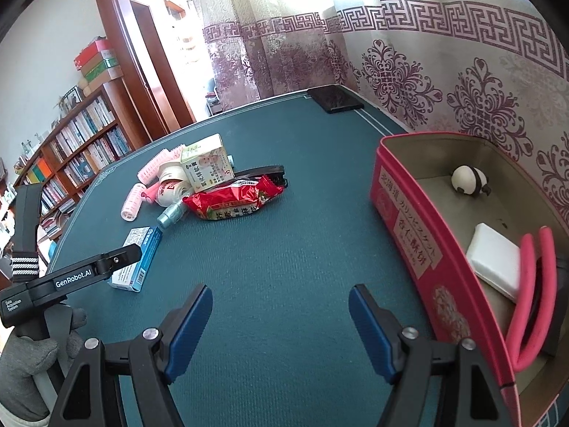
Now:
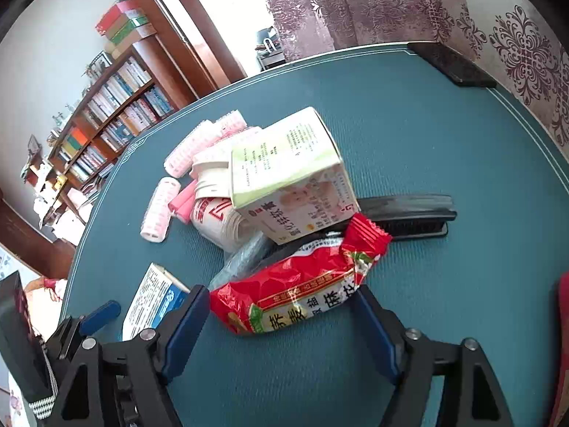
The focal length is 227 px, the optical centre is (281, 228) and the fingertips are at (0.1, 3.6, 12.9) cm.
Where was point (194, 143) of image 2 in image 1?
[157, 162]
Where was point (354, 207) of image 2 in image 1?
[230, 172]
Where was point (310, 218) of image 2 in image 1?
[210, 175]
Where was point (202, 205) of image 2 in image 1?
[163, 186]
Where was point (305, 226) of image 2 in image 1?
[208, 180]
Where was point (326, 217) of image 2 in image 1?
[218, 176]
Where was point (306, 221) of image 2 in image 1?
[209, 177]
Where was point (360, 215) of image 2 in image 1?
[237, 176]
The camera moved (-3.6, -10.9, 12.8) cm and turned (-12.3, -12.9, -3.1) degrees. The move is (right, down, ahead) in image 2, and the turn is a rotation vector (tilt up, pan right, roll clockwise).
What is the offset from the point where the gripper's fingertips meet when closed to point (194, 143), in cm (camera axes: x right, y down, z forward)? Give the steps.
Match in image 1: (157, 162)
Lens distortion: too large to triangulate
Depth ≈ 22.4 cm
Right of the camera ≈ -9.6 cm
Down from the camera ≈ -9.3 cm
From the fingertips = (right, down, depth) − fingertips = (-9.6, -9.3, 22.4) − (0.1, 3.6, 12.9) = (-9.7, -12.9, 9.5) cm
Between the fingers? no
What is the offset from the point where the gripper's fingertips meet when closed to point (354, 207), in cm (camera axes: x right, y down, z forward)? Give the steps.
Match in image 1: (230, 172)
Lens distortion: small
With the camera's turn undone = (230, 172) rotated by (12.3, 12.9, 3.1) degrees = (285, 117)
Parallax in y = 117 − 207 = -90 px
Pixels from centre = 117 − 228 = -111 px
Depth = (focal length × move down − pixels from centre × move ahead) / parallax = (227 × (-10.9) − (-111) × 12.8) / (-90) = (-2474.3 − (-1420.8)) / (-90) = -1053.5 / (-90) = 11.7 cm
Right of the camera = (x − centre x) × depth / focal length = (354 − 281) × 11.7 / 227 = 3.8 cm
Down from the camera = (y − centre y) × depth / focal length = (207 − 228) × 11.7 / 227 = -1.1 cm
From the fingertips = (right, down, depth) − fingertips = (3.8, -1.1, 11.7) − (0.1, 3.6, 12.9) = (3.7, -4.7, -1.2) cm
Between the fingers? no
